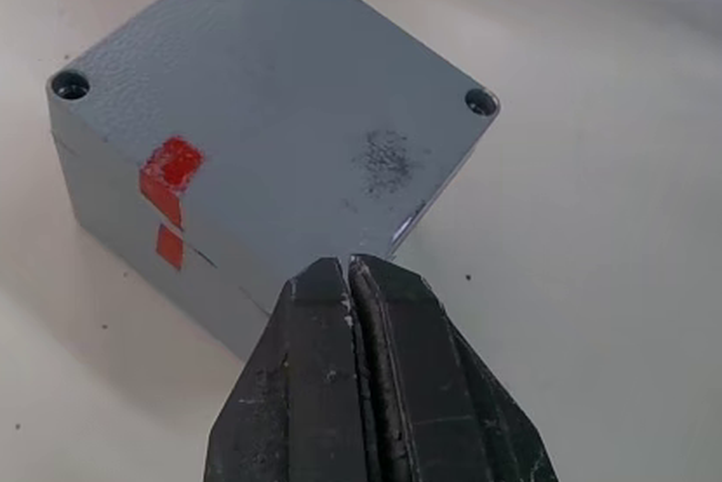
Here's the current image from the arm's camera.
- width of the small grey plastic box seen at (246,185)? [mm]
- approx. 77 mm
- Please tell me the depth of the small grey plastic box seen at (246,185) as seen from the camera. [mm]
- approx. 139 mm
